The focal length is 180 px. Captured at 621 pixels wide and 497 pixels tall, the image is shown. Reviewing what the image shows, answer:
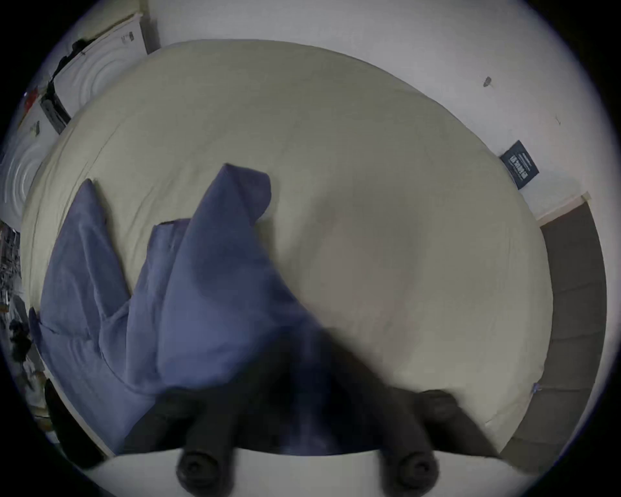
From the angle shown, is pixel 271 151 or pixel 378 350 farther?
pixel 271 151

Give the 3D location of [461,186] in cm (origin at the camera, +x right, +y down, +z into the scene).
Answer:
(23.3, -9.6, 20.9)

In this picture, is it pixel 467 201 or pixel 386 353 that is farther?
pixel 467 201

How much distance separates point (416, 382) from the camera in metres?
0.126

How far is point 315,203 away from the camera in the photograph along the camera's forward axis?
0.513ft

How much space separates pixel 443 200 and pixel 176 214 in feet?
0.975

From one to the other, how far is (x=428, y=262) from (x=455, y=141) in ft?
1.031

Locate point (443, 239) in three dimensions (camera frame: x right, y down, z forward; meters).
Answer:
(0.149, -0.011, 0.172)

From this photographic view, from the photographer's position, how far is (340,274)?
0.470ft

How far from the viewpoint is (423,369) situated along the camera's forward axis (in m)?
0.131

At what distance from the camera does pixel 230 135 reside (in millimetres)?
164

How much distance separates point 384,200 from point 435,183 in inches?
3.95

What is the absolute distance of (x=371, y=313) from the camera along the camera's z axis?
13.9cm

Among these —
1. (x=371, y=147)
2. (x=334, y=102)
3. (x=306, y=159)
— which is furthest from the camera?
(x=334, y=102)

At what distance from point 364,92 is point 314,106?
134mm

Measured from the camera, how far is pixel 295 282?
13.6 centimetres

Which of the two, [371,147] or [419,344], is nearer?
[419,344]

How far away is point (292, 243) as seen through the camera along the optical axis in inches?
5.66

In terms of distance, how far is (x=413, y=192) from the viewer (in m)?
0.182

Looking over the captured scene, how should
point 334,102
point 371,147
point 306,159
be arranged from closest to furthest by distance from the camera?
1. point 306,159
2. point 371,147
3. point 334,102

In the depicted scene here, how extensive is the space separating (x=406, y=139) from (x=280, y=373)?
0.298 m

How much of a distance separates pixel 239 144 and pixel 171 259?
0.131 metres

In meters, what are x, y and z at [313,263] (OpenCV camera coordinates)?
(0.002, 0.011, 0.142)
